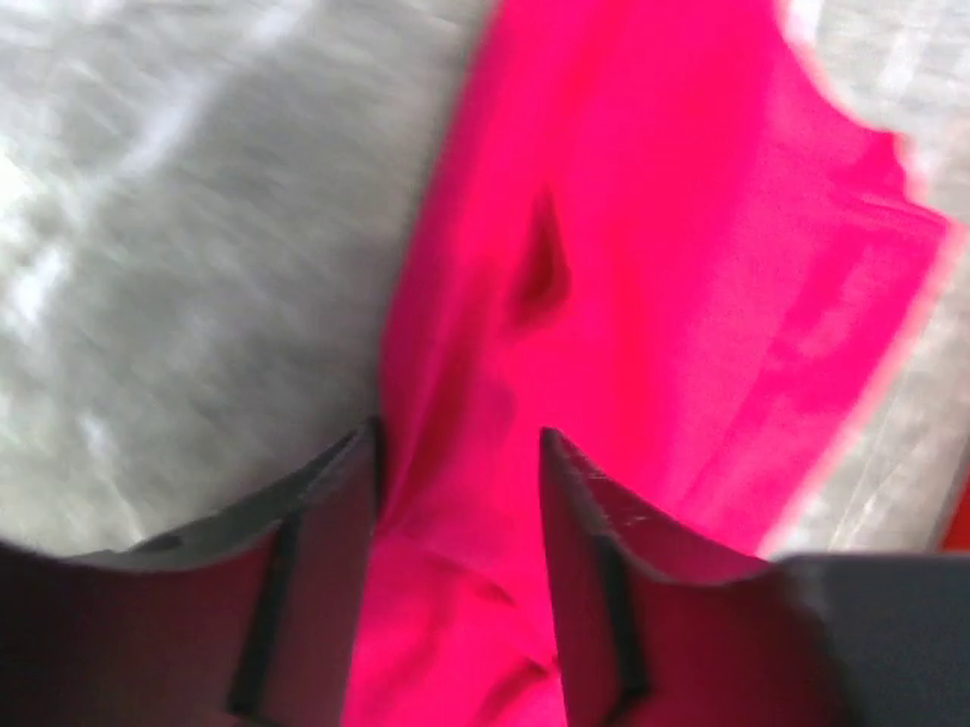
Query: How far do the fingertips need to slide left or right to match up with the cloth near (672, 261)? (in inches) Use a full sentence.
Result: For the fingers to line up with the cloth near (672, 261), the hand should shift 2.6 inches right.
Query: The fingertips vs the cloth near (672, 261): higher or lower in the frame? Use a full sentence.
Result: The fingertips are lower in the frame.
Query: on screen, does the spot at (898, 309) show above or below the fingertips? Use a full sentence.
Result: The spot at (898, 309) appears above the fingertips in the frame.
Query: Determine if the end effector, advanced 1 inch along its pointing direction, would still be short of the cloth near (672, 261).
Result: yes
